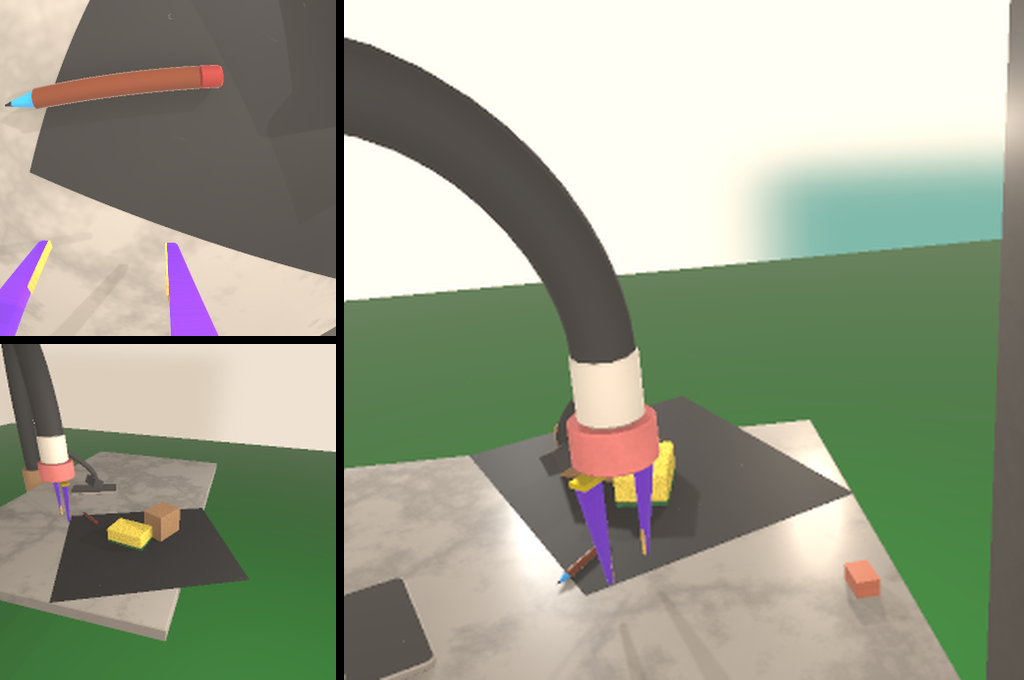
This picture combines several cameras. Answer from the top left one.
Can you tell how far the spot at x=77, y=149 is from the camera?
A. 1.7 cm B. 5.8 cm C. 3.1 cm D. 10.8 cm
D.
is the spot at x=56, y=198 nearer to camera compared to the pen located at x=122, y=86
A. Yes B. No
B.
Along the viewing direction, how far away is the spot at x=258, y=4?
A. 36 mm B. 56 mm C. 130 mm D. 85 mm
D.
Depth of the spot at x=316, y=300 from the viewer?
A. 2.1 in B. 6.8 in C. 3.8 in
B.
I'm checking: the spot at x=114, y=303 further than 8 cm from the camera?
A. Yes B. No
A.
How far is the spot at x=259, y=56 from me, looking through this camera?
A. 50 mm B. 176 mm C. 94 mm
C.
